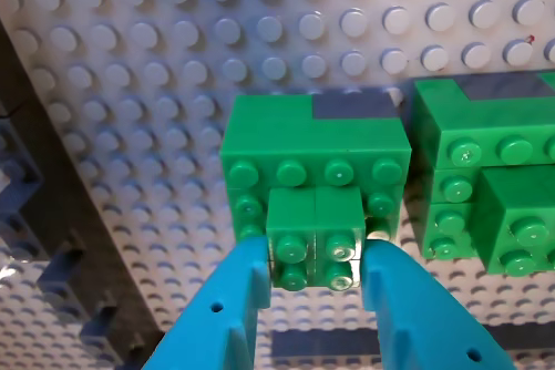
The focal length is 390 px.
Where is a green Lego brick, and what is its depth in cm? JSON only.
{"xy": [538, 215], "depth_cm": 5.8}
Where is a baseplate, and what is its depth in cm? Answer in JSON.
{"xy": [140, 29], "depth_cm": 7.1}
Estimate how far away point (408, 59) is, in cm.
7.4
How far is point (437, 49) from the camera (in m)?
0.072
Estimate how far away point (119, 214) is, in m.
0.099
